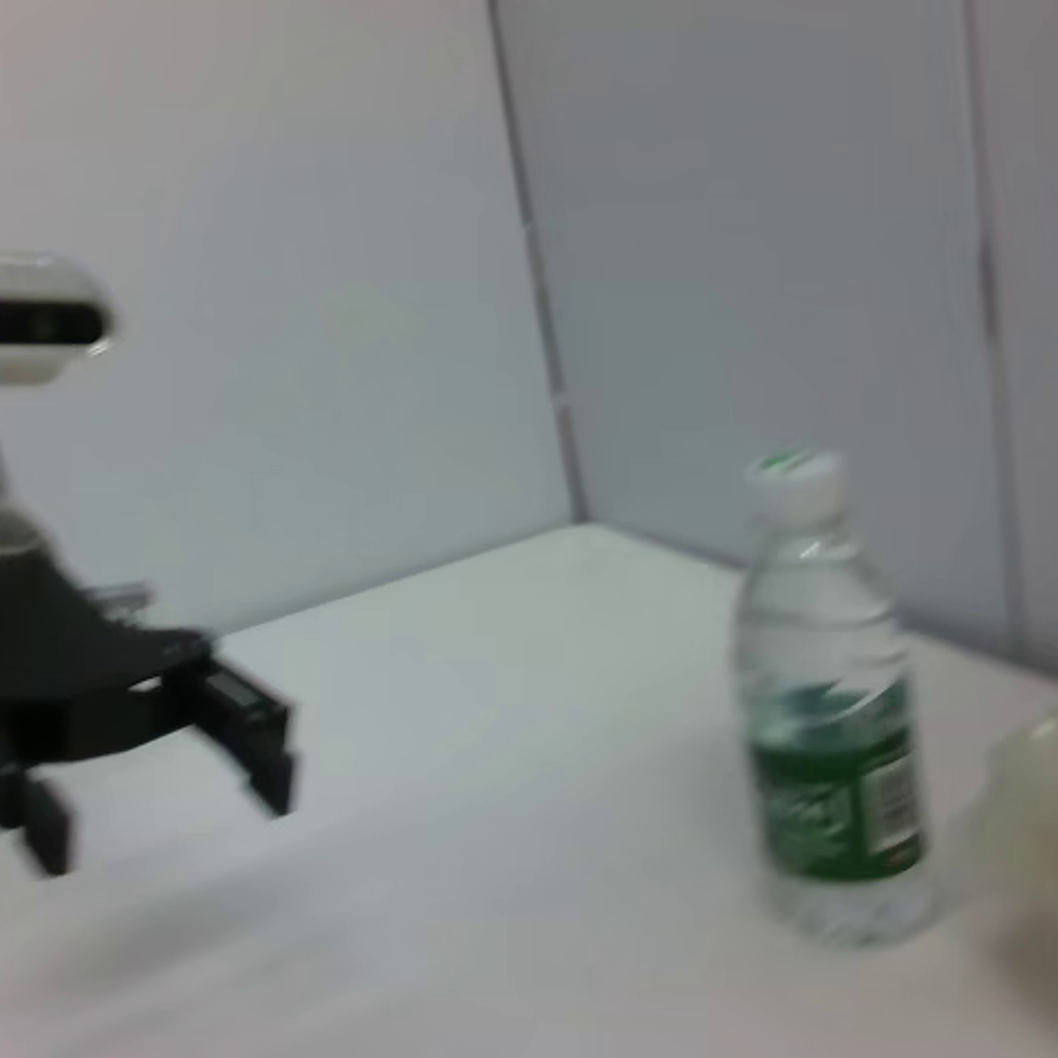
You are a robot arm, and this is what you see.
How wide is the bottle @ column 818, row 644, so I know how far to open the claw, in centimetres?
5.7 cm
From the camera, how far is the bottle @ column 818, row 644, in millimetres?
449 mm
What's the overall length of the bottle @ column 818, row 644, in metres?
0.181 m
